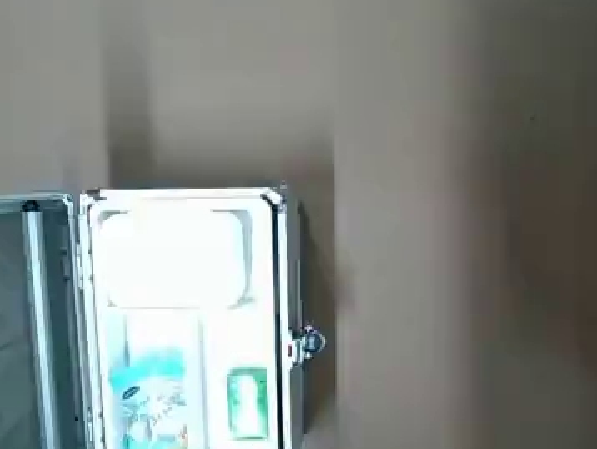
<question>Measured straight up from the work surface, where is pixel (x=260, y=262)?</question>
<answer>About 0.107m.</answer>
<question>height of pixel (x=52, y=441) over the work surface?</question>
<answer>About 0.129m.</answer>
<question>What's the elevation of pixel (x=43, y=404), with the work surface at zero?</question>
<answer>About 0.133m.</answer>
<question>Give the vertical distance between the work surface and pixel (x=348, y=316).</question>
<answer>About 0.000m.</answer>
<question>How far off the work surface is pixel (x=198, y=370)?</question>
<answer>About 0.094m.</answer>
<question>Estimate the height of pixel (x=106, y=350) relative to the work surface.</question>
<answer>About 0.100m.</answer>
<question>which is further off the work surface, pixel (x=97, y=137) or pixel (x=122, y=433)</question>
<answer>Pixel (x=122, y=433).</answer>
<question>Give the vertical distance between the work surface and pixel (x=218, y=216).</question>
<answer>About 0.108m.</answer>
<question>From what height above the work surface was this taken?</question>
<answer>About 0.609m.</answer>
